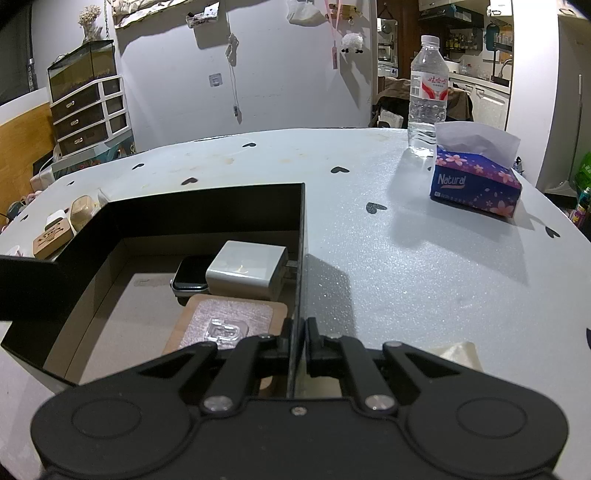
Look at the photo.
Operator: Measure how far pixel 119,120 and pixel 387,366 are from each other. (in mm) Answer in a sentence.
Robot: The real-world distance between pixel 119,120 and pixel 387,366 is approximately 1378 mm.
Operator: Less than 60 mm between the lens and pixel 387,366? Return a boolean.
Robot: false
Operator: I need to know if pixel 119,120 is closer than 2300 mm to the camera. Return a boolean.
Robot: true
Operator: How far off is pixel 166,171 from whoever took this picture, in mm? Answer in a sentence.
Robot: The distance from the camera to pixel 166,171 comes out to 451 mm.
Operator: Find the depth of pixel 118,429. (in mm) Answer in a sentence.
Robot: From the lens, pixel 118,429 is about 39 mm away.
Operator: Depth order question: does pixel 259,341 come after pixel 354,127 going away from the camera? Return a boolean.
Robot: false
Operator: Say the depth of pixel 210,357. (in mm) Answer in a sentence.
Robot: By my estimate, pixel 210,357 is 77 mm from the camera.
